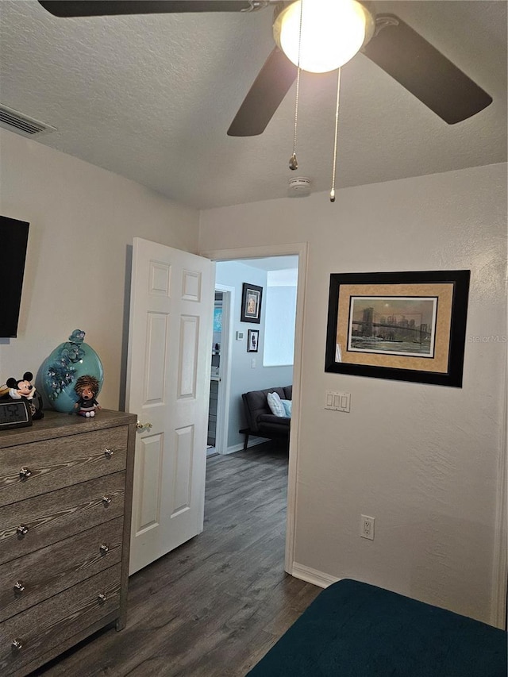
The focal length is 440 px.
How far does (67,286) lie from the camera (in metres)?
2.46

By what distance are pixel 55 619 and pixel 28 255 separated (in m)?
1.71

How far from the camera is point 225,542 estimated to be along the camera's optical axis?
3.23 meters

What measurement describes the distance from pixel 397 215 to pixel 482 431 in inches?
50.0

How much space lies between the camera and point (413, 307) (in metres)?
2.48

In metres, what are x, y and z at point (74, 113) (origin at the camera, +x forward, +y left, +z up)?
(1.94, 0.79, 0.99)

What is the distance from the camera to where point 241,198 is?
3025 millimetres

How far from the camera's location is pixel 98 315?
2643 mm

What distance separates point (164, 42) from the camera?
142cm

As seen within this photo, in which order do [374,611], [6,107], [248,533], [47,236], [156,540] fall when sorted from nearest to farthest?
[374,611] → [6,107] → [47,236] → [156,540] → [248,533]

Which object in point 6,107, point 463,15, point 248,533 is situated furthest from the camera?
point 248,533

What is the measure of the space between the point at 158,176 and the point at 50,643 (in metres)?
2.45

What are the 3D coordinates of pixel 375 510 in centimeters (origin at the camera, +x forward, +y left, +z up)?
(256, -71, -100)

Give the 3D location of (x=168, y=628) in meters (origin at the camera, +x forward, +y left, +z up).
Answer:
(2.26, 0.44, -1.49)

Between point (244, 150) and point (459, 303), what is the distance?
1.37 meters

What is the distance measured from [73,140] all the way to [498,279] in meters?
2.26

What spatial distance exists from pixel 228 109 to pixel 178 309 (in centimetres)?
142

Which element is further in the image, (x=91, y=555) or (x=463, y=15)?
(x=91, y=555)

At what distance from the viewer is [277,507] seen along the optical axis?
3.94 m

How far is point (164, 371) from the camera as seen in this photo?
287cm

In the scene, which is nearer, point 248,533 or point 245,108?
point 245,108

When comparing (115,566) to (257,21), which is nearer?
(257,21)

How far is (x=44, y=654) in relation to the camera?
189 centimetres
